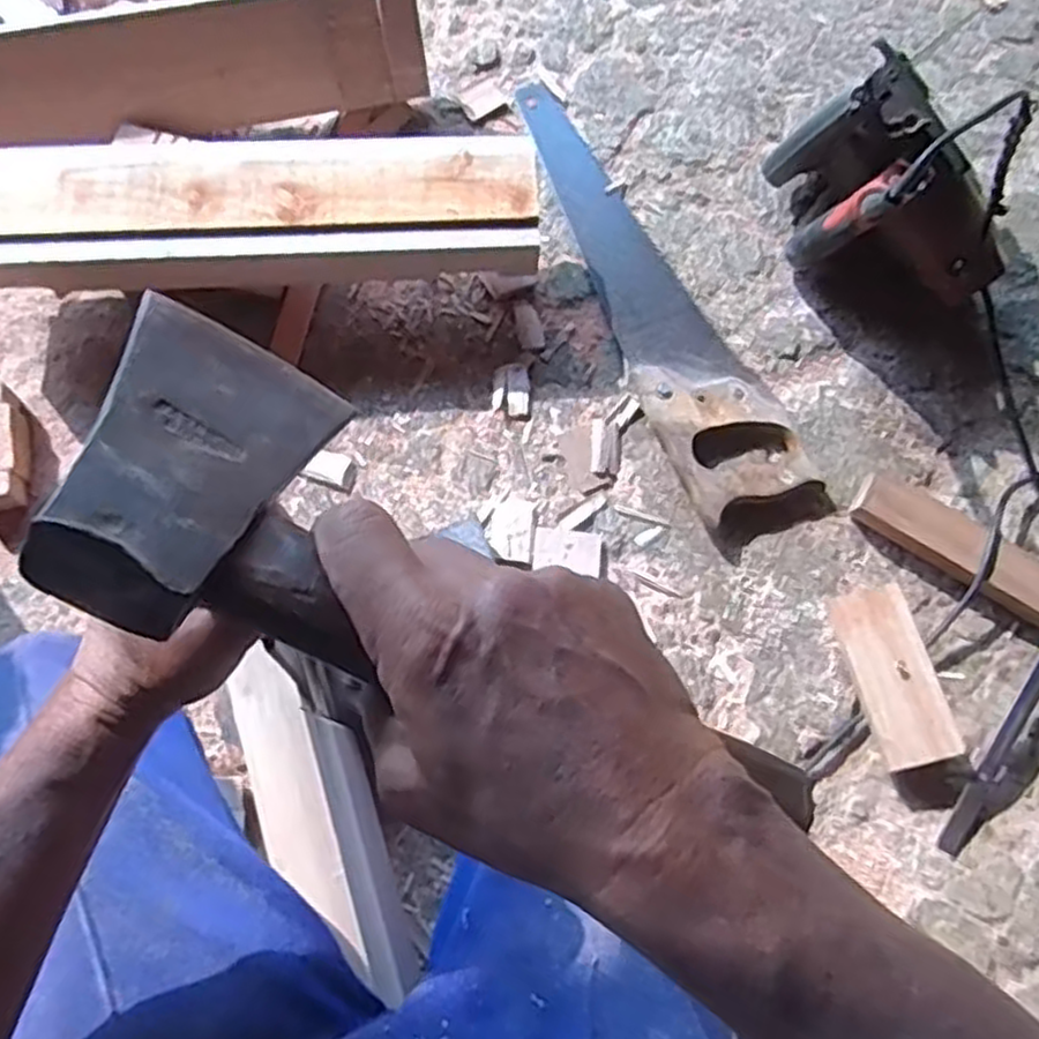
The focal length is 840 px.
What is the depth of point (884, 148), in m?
0.678
